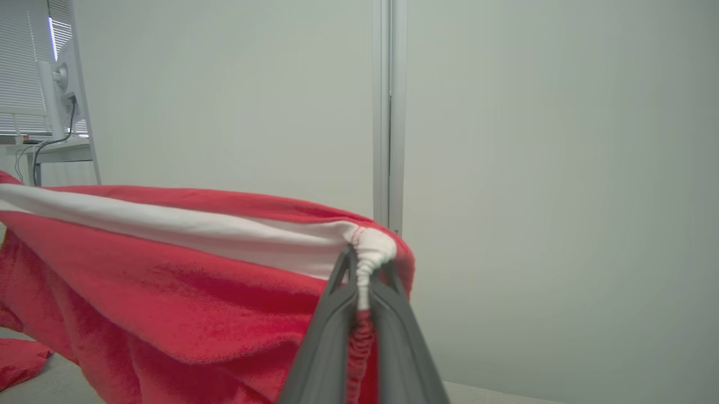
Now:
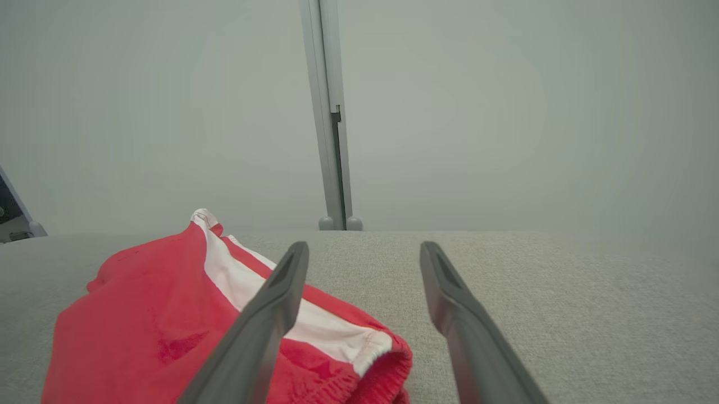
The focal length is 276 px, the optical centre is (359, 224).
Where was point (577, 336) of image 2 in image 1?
out of view
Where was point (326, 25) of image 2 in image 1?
[393, 163]
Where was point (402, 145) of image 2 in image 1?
[456, 269]
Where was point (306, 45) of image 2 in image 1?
[374, 177]
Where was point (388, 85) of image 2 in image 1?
[445, 216]
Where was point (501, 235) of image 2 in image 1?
out of view
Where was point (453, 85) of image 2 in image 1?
[511, 222]
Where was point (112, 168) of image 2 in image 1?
hidden
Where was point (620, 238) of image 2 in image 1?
out of view
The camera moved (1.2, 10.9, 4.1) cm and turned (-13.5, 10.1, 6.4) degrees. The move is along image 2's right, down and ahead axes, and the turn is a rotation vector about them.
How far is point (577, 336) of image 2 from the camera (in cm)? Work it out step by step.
Same point in image 1: out of view, so can't triangulate
Estimated depth ~ 19.6 cm
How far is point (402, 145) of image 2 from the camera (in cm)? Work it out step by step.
Same point in image 1: (456, 269)
Lens distortion: small
With the camera's turn undone = (456, 269) rotated by (13.5, -10.1, -6.4) degrees = (404, 195)
Parallax in y = 195 - 145 = 50 px
Pixels from centre = 195 - 224 = -29 px
Depth = (focal length * move down - pixels from centre * move ahead) / parallax = (276 * 10.9 - (-29) * 4.1) / 50 = (3008.4 - (-118.9)) / 50 = 3127.3 / 50 = 62.5 cm
